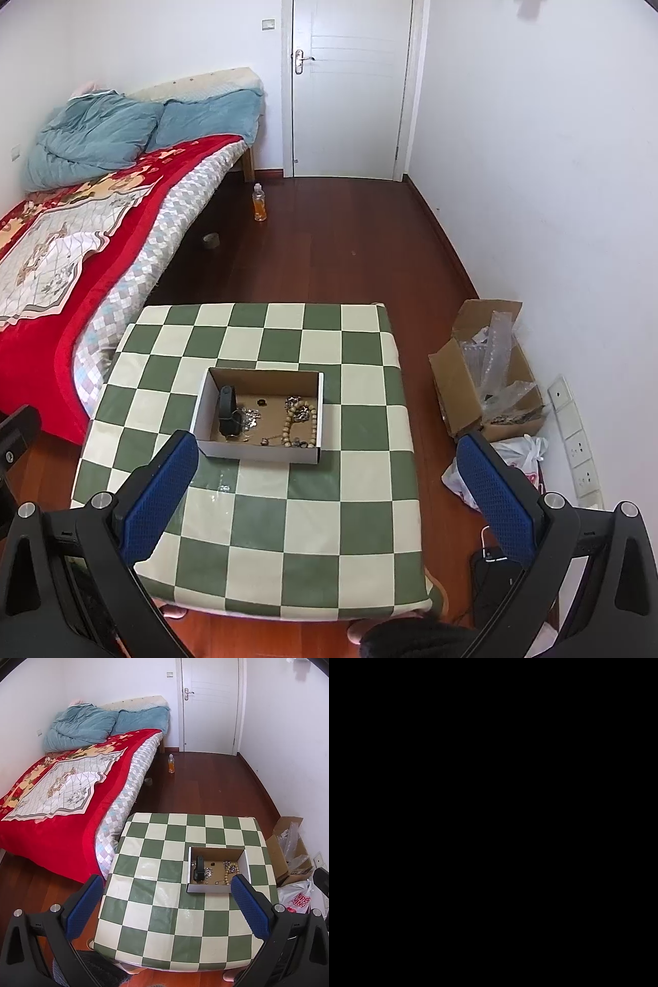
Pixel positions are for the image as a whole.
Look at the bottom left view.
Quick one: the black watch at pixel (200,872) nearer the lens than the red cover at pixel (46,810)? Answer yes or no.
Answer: Yes
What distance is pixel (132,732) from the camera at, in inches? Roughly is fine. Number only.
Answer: 65
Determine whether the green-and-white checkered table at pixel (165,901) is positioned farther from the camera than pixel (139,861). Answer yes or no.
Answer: No
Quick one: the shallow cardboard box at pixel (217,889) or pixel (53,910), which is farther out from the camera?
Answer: shallow cardboard box at pixel (217,889)
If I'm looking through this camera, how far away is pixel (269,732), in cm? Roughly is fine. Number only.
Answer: 111
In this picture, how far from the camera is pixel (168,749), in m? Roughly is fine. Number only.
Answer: 2.27
